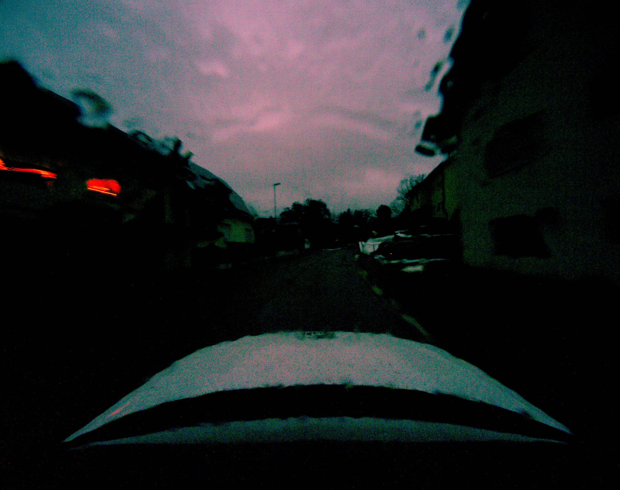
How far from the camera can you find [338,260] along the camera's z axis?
769 inches

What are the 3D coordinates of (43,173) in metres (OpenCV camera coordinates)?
(-9.12, -2.32, 7.82)

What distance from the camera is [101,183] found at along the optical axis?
9845mm

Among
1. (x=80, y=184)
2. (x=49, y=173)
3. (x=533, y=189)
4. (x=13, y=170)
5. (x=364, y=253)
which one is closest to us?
(x=533, y=189)

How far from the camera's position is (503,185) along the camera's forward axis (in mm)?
7156

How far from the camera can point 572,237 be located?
5321 mm

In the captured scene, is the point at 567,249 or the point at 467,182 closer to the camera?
the point at 567,249

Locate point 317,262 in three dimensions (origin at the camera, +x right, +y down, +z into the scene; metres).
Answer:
(0.24, 1.44, 17.63)

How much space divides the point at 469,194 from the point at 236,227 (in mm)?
18527

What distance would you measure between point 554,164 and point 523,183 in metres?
0.90

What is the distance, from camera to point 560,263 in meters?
5.60

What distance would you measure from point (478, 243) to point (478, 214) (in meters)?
1.03

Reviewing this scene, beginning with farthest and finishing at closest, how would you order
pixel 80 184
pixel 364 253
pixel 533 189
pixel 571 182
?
1. pixel 364 253
2. pixel 80 184
3. pixel 533 189
4. pixel 571 182

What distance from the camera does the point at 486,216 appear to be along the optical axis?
794cm

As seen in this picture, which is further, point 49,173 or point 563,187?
point 49,173

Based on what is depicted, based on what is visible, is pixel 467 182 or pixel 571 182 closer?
pixel 571 182

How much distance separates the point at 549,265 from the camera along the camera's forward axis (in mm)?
5879

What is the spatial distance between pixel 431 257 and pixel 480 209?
8725mm

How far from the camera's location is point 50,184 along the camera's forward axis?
7.81m

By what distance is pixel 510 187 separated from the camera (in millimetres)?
6901

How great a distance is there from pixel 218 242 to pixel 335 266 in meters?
8.39

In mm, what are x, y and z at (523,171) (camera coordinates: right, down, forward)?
(5830, -1981, 6477)

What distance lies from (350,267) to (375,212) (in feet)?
134
